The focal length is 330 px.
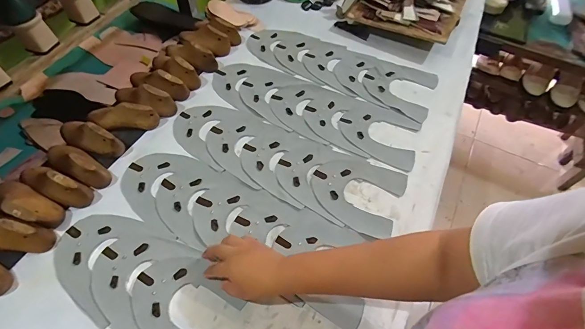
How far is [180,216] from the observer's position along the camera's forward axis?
568 millimetres

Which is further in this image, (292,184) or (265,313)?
(292,184)

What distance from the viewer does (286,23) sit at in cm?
88.4

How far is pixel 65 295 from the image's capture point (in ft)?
1.606

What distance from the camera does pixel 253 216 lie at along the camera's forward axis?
0.576 meters

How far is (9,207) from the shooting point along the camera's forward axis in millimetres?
506

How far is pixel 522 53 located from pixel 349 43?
696 millimetres

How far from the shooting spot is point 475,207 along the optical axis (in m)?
1.450

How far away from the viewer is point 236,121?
693 millimetres

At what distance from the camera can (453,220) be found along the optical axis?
1439mm

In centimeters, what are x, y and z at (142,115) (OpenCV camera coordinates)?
(-29.6, -9.6, 65.0)

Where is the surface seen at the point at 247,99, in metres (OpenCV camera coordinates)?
(-0.100, -0.145, 0.733)

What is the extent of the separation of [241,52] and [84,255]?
0.556 m

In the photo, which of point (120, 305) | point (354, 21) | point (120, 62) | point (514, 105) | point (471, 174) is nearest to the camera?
point (120, 305)

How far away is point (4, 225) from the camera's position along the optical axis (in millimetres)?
491

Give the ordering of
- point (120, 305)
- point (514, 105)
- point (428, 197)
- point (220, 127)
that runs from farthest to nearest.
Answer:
point (514, 105), point (220, 127), point (428, 197), point (120, 305)

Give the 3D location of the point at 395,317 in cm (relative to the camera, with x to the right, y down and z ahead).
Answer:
(15.1, 22.6, 48.7)

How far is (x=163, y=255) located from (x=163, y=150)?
8.38 inches

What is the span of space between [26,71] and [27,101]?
33.1 cm

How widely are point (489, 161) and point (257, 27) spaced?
1.346 metres

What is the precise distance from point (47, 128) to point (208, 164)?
511 mm

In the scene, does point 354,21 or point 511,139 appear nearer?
point 354,21

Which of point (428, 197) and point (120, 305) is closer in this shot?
point (120, 305)
